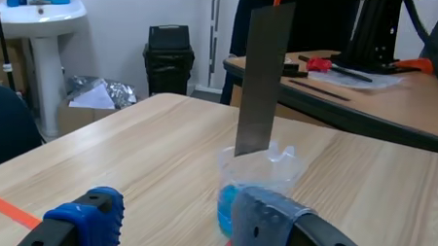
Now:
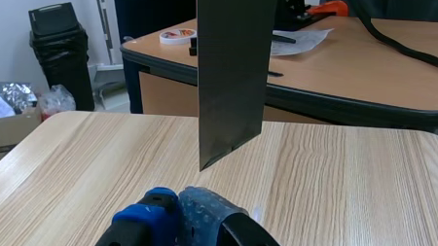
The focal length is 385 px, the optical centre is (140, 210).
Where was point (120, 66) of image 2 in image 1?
[215, 89]
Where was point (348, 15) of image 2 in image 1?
[432, 73]
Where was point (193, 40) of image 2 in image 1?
[285, 65]
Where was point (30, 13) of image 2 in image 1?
[151, 28]
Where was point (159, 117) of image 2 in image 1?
hidden
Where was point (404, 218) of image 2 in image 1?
[403, 199]
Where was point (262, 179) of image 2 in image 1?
[306, 159]
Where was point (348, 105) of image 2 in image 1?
[394, 128]
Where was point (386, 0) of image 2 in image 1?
out of view
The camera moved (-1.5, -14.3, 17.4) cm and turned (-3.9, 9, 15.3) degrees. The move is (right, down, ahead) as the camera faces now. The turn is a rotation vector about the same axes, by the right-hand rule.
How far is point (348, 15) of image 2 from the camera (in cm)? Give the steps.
Match in image 1: (432, 73)
Lens distortion: too large to triangulate
Depth by eye ≈ 88.9 cm
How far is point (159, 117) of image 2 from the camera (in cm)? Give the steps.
Match in image 1: hidden, so can't triangulate
Depth by eye ≈ 62.8 cm
